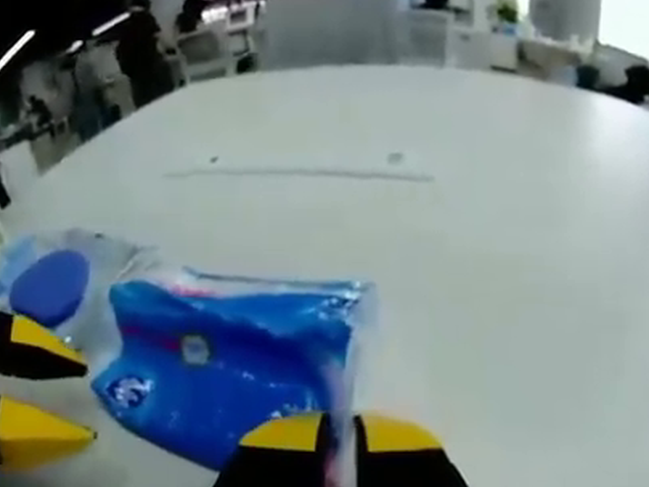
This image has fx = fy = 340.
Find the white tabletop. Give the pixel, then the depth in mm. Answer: [577, 277], 174 mm
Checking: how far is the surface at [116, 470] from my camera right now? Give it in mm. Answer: approximately 114 mm
